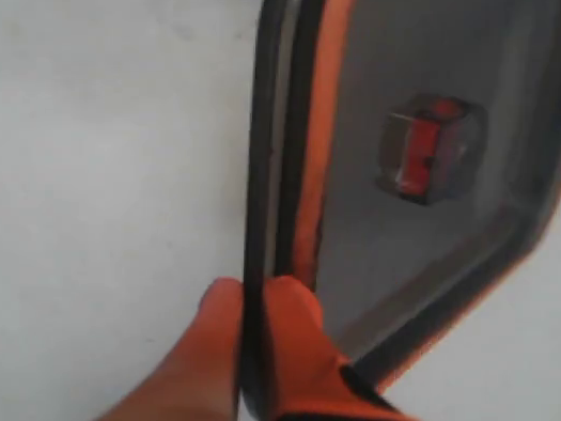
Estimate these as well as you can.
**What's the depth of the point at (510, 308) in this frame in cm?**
32 centimetres

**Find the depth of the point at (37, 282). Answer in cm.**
21 centimetres

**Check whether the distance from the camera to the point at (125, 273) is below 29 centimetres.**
Yep

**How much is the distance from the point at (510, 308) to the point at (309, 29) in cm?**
28 centimetres

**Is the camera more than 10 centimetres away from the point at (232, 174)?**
Yep

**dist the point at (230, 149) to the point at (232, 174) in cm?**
1 centimetre

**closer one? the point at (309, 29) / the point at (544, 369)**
The point at (309, 29)

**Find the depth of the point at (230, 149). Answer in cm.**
21 centimetres

